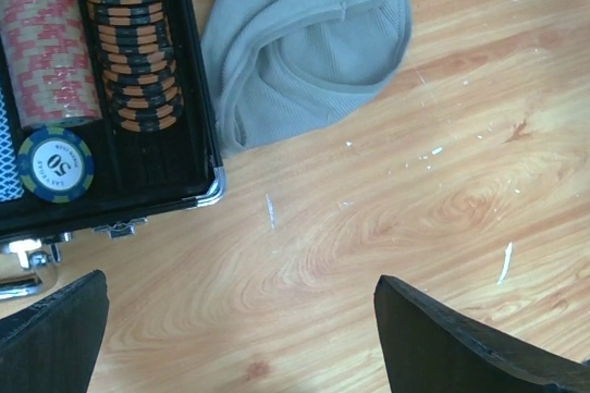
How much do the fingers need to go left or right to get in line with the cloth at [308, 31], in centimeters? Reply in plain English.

My estimate is 3.9 centimetres right.

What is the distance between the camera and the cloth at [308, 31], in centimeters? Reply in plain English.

Somewhere near 28.5 centimetres.

